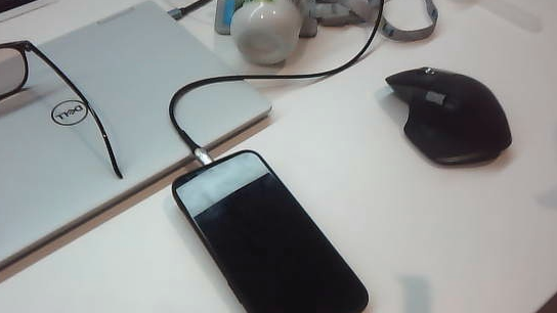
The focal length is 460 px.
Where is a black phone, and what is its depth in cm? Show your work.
Pixel: (268, 248)
Endpoints: (224, 275), (310, 218)
Apparent size = √((310 - 224)² + (275 - 218)²) = 103 px
Physical size ≈ 8.1 cm
Distance = focal length · physical size / apparent size = 460 · 8.1 / 103 = 36.2 cm
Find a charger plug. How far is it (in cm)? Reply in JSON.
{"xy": [205, 157], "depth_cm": 38.4}
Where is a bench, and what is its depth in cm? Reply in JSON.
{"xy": [456, 234], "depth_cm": 36.9}
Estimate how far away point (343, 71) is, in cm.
47.3
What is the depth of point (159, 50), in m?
0.462
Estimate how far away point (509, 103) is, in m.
0.451
